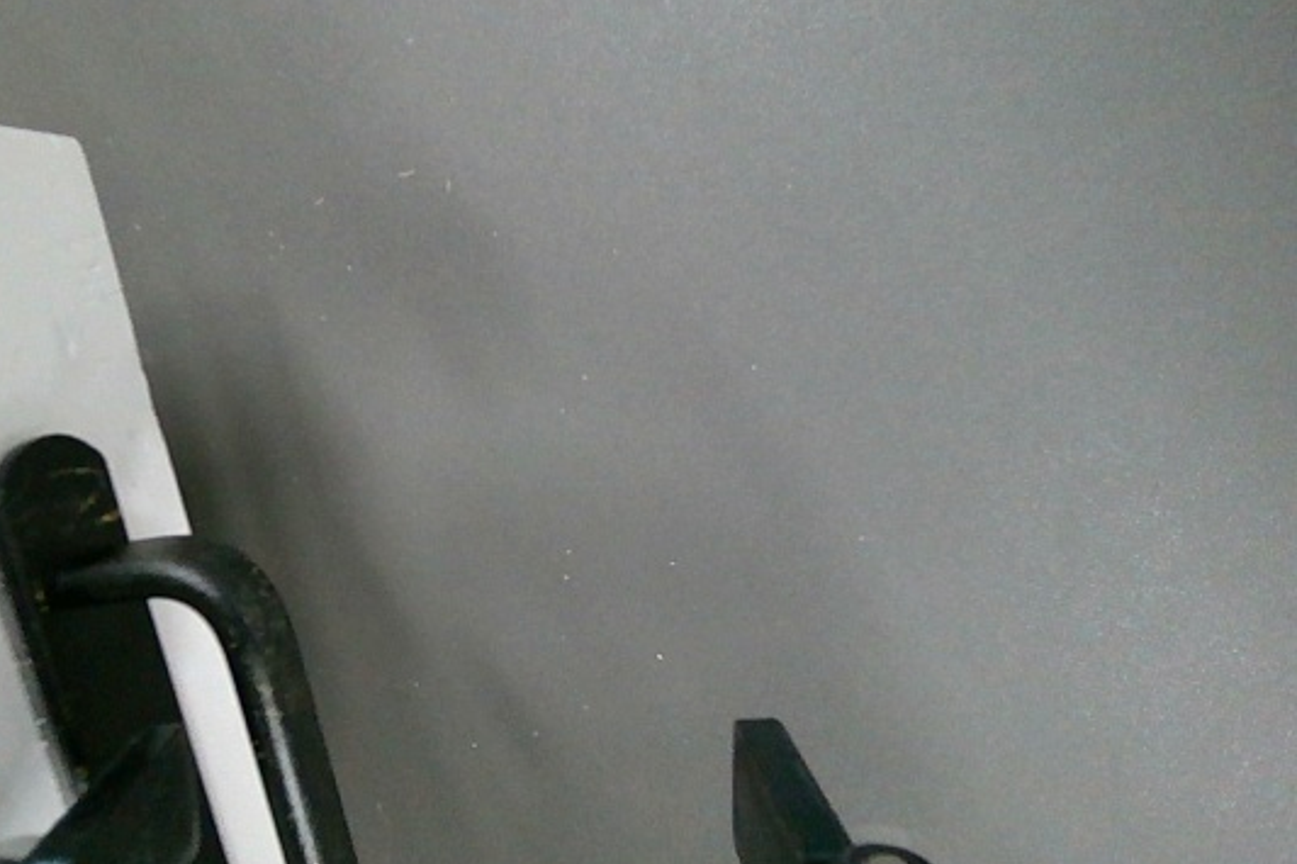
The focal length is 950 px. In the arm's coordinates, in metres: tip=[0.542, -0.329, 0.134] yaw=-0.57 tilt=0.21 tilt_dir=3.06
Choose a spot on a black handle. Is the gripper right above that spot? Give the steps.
Black handle: at (271, 738)
Spot straight below the gripper: (576, 538)
Gap right in the image ≈ -0.028 m
Gap up in the image ≈ 0.015 m, ignoring height (the point only appears below the landing spot because of the viewpoint)
Image right, in the arm's axes = (cos(yaw), sin(yaw)) = (cos(-0.57), sin(-0.57)) = (0.842, -0.540)
Image up, in the arm's axes = (-sin(yaw), cos(yaw)) = (0.540, 0.842)
Move = gap right * image right + gap up * image up = -0.028 * (0.842, -0.540) + 0.015 * (0.540, 0.842) = (-0.015, 0.028) m
New position = tip + move = (0.542, -0.329) + (-0.015, 0.028) = (0.527, -0.301) m
Length of the move = sqrt((-0.015)^2 + 0.028^2) = 0.032 m
Lined up (within 0.02 m)? 0.032 >= 0.02, so no
